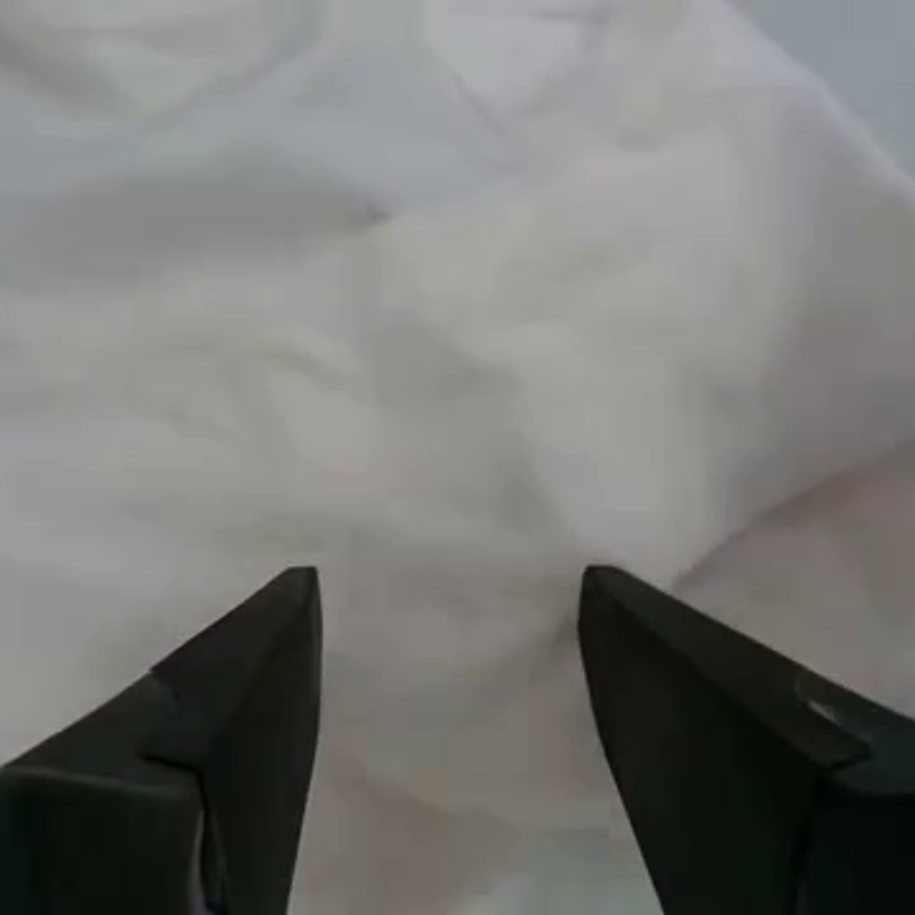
The in-plane displacement between the gripper axis and the cloth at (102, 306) amounts to 58 millimeters to the left and 32 millimeters up.
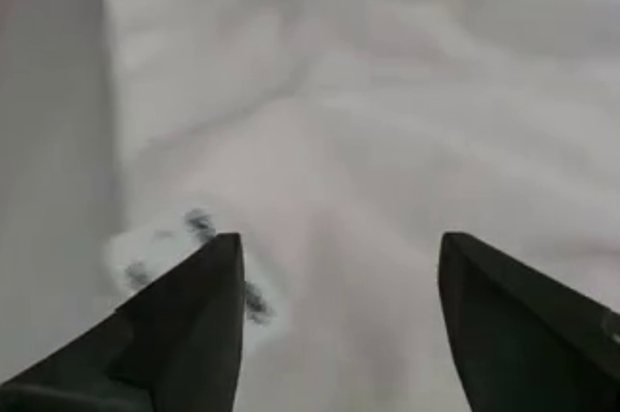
The in-plane displacement between the gripper axis and the white garment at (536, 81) amounts to 67 millimeters to the right and 12 millimeters up.
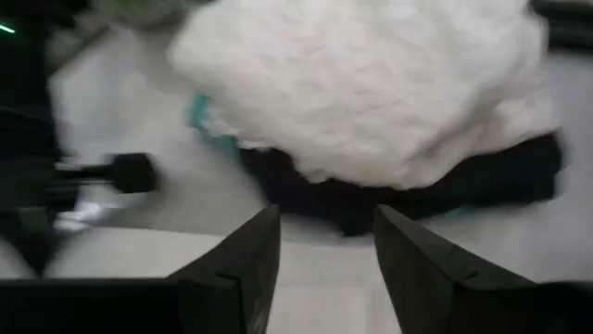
The in-plane displacement between the gripper axis and the white garment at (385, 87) amounts to 34 millimeters to the right and 40 millimeters up.
